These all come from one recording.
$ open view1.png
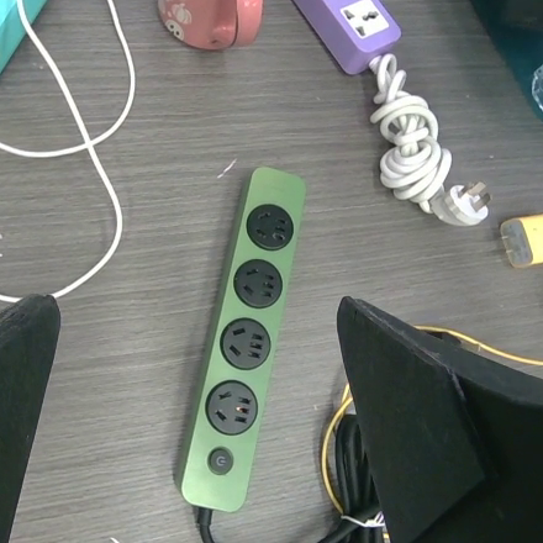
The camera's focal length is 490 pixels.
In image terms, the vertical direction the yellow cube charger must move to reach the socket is down.
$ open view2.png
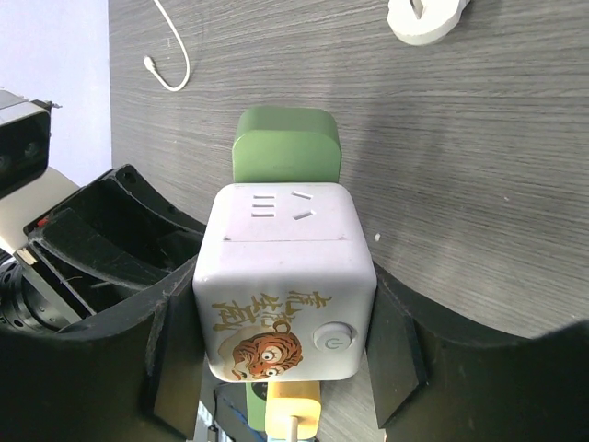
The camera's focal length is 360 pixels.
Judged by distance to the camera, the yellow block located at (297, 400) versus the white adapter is farther.
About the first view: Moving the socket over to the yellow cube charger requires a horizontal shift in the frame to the right.
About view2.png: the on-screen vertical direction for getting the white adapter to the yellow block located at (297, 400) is down
